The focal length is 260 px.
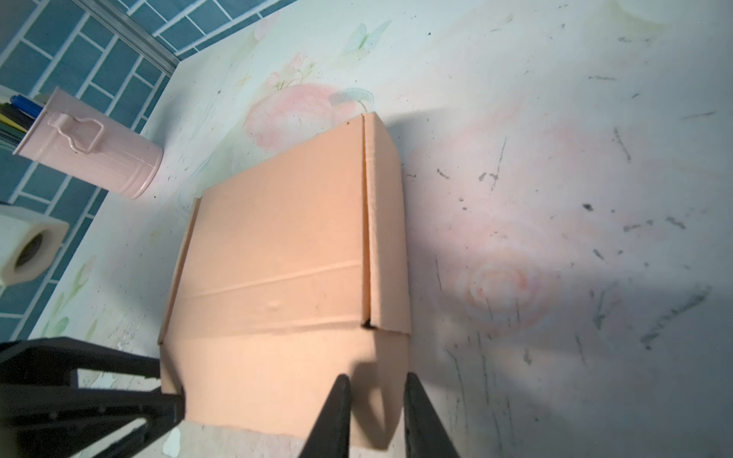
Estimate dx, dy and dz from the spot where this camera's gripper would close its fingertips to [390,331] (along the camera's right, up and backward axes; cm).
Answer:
(0.8, 1.5, -1.1)

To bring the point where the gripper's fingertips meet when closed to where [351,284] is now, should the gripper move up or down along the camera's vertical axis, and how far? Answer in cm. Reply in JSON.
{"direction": "up", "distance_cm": 3.4}

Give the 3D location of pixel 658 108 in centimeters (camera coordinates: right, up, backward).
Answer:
(12.5, 5.4, -11.3)

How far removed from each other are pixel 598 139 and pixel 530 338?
3.62 inches

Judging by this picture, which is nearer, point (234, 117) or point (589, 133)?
point (589, 133)

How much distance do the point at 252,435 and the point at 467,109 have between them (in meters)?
0.229

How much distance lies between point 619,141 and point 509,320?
9.1 cm

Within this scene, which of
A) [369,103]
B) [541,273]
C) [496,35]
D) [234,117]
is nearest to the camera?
[541,273]

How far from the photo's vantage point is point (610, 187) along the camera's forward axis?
112mm

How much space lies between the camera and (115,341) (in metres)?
0.280

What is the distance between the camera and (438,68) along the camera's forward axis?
184 millimetres

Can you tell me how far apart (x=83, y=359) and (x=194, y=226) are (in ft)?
0.301

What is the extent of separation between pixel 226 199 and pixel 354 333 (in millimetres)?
135

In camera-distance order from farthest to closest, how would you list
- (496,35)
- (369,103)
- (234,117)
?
(234,117)
(369,103)
(496,35)

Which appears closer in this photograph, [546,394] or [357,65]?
[546,394]

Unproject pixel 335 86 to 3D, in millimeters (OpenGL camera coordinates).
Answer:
(-35, 133, -239)

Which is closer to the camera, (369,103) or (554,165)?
(554,165)

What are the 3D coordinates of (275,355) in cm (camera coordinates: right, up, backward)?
(-4.2, -4.7, -11.1)

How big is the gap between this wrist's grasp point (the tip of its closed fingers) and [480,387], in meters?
0.050

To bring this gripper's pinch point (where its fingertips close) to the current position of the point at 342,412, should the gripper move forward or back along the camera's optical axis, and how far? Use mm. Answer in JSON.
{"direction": "back", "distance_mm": 19}

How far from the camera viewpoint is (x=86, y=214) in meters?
0.509

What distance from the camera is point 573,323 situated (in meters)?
0.103

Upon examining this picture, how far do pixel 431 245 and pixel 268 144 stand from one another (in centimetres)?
20.5

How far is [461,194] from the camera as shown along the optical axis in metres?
0.143

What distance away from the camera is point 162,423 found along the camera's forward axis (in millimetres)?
137

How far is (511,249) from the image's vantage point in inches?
4.81

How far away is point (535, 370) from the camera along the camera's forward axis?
0.340 feet
